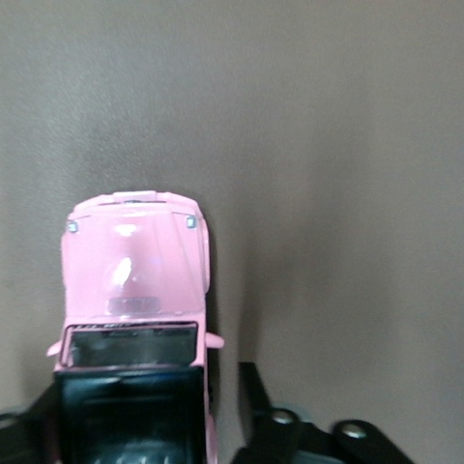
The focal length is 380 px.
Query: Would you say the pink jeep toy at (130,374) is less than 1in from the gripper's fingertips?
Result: Nope.
